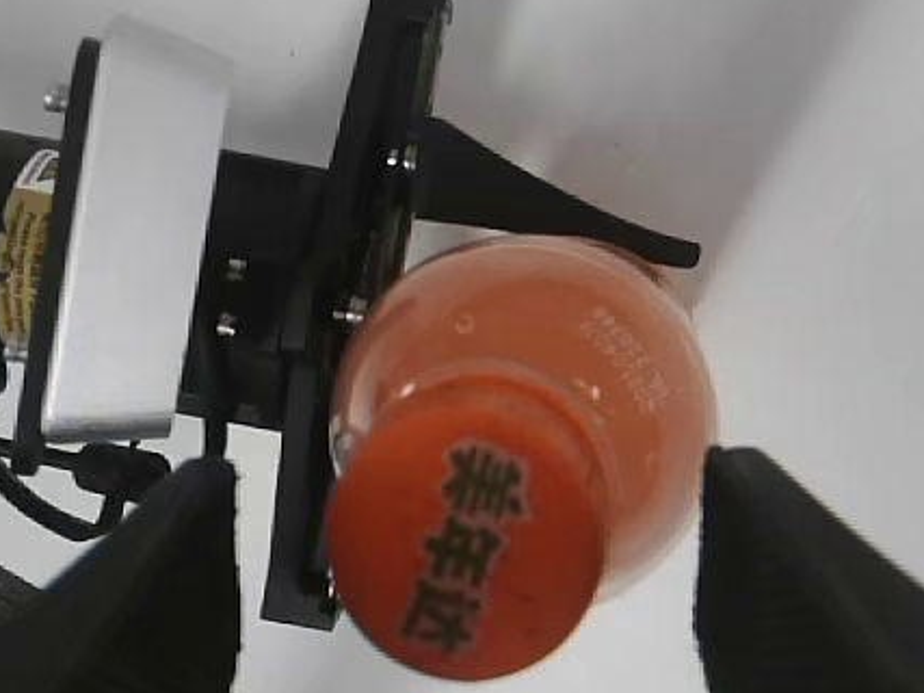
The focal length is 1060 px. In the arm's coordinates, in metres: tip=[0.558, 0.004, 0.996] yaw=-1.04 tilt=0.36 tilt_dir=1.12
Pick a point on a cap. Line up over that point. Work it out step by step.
Cap: pixel (468, 553)
Going straight down, the gripper lands at: (471, 533)
Offset right in the picture ≈ 0.003 m
Offset up in the picture ≈ 0.003 m
Picture right, in the arm's axes = (cos(yaw), sin(yaw)) = (cos(-1.04), sin(-1.04)) = (0.506, -0.862)
Picture up, in the arm's axes = (-sin(yaw), cos(yaw)) = (0.862, 0.506)
Move = offset right · picture right + offset up · picture up = 0.003 · (0.506, -0.862) + 0.003 · (0.862, 0.506) = (0.004, -0.001) m
Goal = tip + move = (0.558, 0.004) + (0.004, -0.001) = (0.562, 0.003) m
Distance to move = √(0.004² + (-0.001)²) = 0.004 m
Lined up before moving (within 0.02 m)? 0.004 < 0.02, so yes
